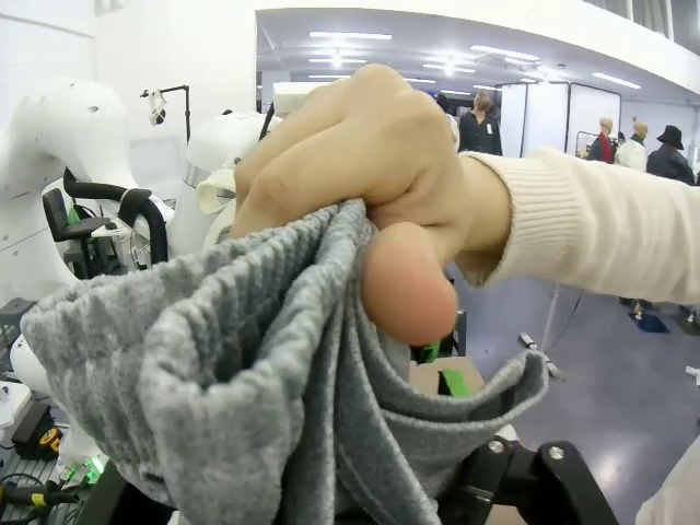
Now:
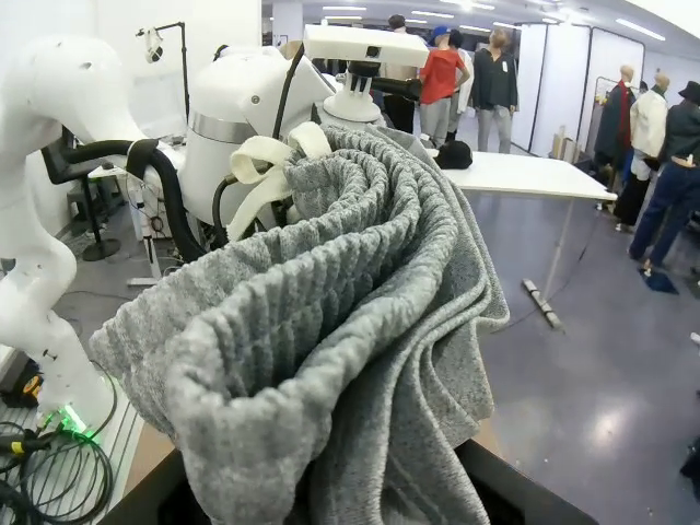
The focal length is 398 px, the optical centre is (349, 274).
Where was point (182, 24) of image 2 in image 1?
[186, 87]
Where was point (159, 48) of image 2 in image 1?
[162, 111]
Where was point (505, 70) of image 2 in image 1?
[490, 132]
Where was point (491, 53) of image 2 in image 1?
[476, 116]
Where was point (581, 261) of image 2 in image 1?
[573, 312]
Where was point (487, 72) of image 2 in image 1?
[472, 136]
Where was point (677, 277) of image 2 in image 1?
[667, 316]
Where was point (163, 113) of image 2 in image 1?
[163, 177]
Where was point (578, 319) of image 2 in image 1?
[575, 367]
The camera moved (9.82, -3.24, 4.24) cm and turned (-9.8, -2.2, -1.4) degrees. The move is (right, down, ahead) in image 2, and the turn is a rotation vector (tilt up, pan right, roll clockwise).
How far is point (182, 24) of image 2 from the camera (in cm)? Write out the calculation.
Same point in image 1: (186, 87)
Lens distortion: too large to triangulate
Depth: about 184.6 cm
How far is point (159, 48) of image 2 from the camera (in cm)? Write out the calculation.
Same point in image 1: (162, 111)
Lens distortion: too large to triangulate
Depth: about 192.2 cm
